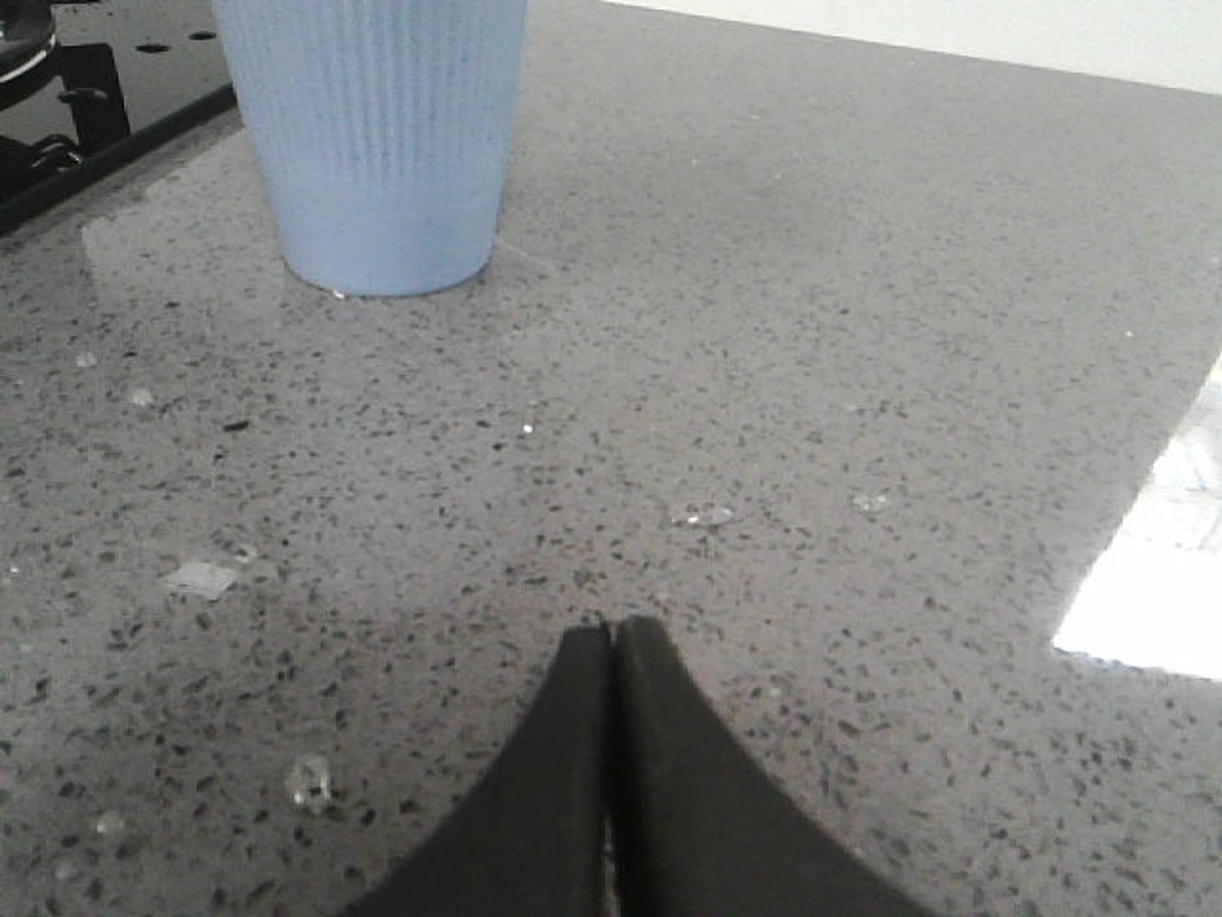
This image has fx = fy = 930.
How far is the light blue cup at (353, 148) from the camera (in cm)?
22.0
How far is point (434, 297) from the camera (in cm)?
24.4
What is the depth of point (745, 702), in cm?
15.3
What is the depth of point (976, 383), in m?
0.238
